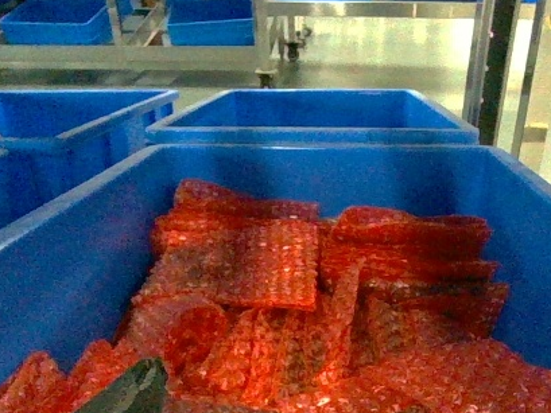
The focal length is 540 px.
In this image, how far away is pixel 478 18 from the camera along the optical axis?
2.579 feet

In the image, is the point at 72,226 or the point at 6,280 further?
the point at 72,226

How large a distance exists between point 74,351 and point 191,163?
0.240 m

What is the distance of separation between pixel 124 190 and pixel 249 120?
57.3cm

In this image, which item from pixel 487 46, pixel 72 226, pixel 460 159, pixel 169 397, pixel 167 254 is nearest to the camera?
pixel 169 397

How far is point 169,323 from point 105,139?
0.441 meters

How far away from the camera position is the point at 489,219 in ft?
1.597

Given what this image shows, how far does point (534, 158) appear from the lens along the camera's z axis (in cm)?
81.5

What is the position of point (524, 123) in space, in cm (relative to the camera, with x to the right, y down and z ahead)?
(37.5, -12.7, 79.1)

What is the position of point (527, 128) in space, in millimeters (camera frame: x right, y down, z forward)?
(381, -119, 793)

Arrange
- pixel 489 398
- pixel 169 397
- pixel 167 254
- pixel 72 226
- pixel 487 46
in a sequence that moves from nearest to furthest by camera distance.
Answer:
pixel 489 398
pixel 169 397
pixel 72 226
pixel 167 254
pixel 487 46

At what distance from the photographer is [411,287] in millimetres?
426

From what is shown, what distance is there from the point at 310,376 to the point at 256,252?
0.148m

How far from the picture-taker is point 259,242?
1.502 feet

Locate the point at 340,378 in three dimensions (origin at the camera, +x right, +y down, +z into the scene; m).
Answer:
(0.038, 0.101, 0.307)

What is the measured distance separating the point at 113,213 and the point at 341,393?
0.792 ft

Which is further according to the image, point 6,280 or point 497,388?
point 6,280

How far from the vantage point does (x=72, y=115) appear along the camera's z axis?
104.3 centimetres

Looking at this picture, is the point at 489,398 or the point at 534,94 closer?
the point at 489,398

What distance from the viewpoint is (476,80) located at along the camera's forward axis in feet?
2.613

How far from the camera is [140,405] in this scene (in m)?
0.087

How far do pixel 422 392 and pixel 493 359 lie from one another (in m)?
0.049

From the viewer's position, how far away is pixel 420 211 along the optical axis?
549mm
